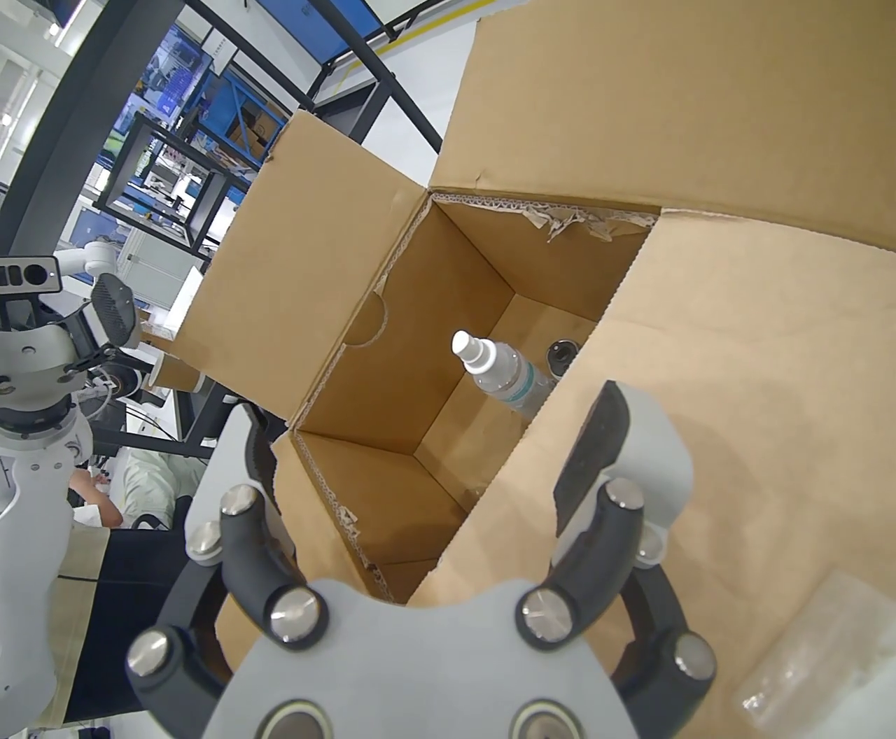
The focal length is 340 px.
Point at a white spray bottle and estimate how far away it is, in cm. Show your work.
Pixel: (502, 373)
Edge pixels: (484, 391), (512, 347)
Apparent size = √((512 - 484)² + (391 - 347)²) = 52 px
True size ≈ 3.6 cm
Depth = focal length · true size / apparent size = 340 · 3.6 / 52 = 23.5 cm
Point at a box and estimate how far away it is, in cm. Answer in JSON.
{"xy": [760, 334], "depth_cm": 10.3}
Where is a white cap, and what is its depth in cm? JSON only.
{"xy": [477, 353], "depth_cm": 21.5}
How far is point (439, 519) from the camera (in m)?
0.294
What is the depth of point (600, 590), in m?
0.063
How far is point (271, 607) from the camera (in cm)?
6.1
